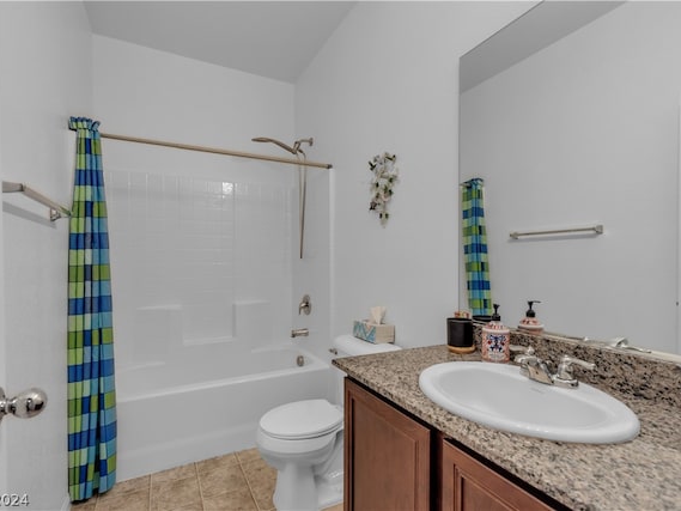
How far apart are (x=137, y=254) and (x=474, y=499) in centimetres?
254

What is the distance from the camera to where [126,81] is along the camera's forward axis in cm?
244

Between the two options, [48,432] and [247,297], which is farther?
[247,297]

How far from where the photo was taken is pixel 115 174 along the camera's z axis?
2.42 metres

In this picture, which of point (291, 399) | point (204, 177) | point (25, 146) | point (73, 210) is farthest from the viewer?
point (204, 177)

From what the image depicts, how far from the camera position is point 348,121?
7.12 feet

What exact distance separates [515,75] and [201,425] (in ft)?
7.54

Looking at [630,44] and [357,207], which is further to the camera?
[357,207]

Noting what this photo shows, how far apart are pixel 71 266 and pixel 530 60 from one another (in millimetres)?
2156

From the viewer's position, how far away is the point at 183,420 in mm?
1971

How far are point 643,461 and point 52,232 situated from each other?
6.57ft

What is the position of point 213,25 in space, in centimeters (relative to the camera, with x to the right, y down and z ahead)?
(-83, -150, 224)

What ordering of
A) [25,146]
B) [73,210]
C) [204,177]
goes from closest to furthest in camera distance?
[25,146] < [73,210] < [204,177]

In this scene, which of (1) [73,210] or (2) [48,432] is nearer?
(2) [48,432]

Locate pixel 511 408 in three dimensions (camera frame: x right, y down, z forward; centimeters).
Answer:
(46, 42, 94)

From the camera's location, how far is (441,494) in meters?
0.75

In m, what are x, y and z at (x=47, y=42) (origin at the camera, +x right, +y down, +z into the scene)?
(-1.20, -0.87, 1.40)

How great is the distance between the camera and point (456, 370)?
101cm

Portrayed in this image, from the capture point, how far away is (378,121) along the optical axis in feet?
6.10

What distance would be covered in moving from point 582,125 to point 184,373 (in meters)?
2.73

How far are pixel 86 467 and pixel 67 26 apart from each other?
7.18 ft

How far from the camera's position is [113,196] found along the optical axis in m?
2.41

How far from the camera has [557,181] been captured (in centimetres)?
104
